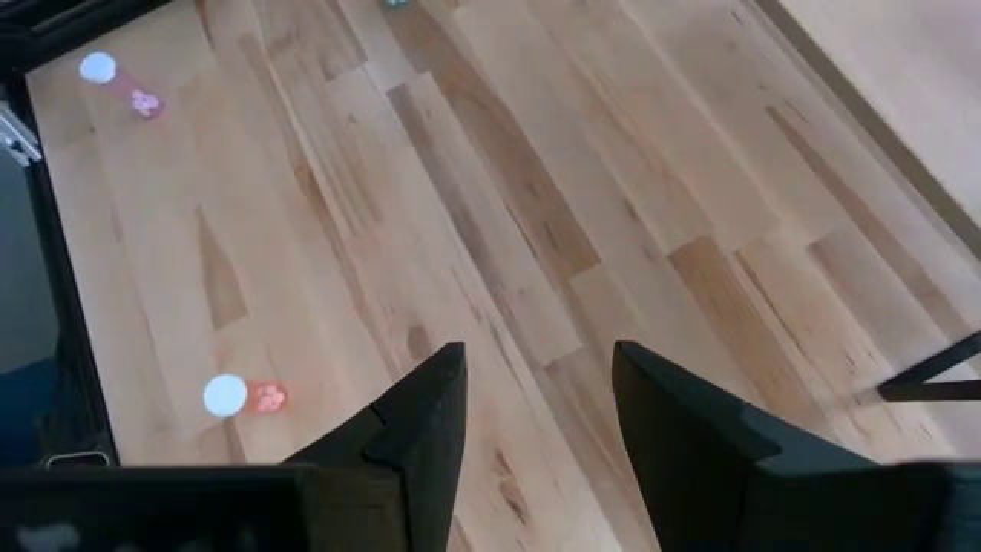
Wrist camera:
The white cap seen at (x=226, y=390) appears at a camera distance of 32.0 centimeters.
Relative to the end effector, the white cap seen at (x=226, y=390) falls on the left.
